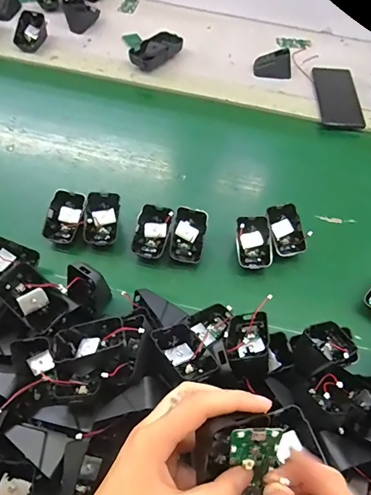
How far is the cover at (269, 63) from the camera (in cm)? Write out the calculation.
Opposite edges: (253, 64), (290, 63)
Actual span parallel to the image plane ≈ 6.8 cm
Apparent span = √((290 - 253)² + (64 - 63)²) = 37 px
Focal length ≈ 390 px
Distance from the camera = focal length × actual span / apparent span = 390 × 6.8 / 37 = 71.7 cm
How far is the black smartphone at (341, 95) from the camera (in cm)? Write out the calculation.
Opposite edges: (332, 68), (345, 130)
Actual span parallel to the image plane ≈ 11.2 cm
Apparent span = √((345 - 332)² + (130 - 68)²) = 63 px
Distance from the camera = focal length × actual span / apparent span = 390 × 11.2 / 63 = 69.3 cm
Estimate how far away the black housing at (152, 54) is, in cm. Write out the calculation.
Opposite edges: (135, 65), (180, 37)
Actual span parallel to the image plane ≈ 9.8 cm
Apparent span = √((180 - 135)² + (65 - 37)²) = 53 px
Distance from the camera = focal length × actual span / apparent span = 390 × 9.8 / 53 = 72.1 cm
